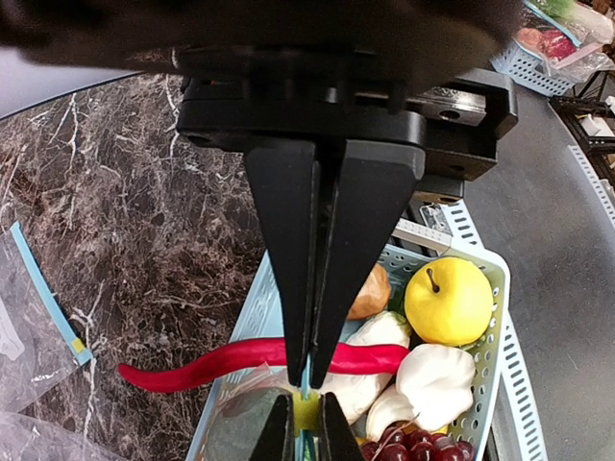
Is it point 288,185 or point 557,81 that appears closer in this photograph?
point 288,185

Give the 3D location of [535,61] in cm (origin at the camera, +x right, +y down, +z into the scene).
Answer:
(43.9, -31.6, 44.6)

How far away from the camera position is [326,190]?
0.298 feet

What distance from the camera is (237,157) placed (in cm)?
39.2

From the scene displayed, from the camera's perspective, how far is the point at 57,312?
11.11 inches

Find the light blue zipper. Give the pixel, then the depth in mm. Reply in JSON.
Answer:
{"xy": [307, 389], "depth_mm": 93}

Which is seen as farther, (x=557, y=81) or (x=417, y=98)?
(x=557, y=81)

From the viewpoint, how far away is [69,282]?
30.5 cm

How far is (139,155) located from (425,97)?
39.5 cm

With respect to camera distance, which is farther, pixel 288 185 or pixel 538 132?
pixel 538 132

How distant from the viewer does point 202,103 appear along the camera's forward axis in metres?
0.09

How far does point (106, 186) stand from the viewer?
0.36 meters

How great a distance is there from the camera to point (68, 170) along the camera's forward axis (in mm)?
370

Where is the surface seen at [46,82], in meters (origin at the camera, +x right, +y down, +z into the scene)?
(-0.498, -0.295, 0.469)

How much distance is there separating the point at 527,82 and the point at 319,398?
699 mm

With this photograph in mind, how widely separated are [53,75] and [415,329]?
0.72 meters

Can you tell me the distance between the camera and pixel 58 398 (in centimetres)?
24.8

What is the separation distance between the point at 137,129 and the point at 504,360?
0.55m
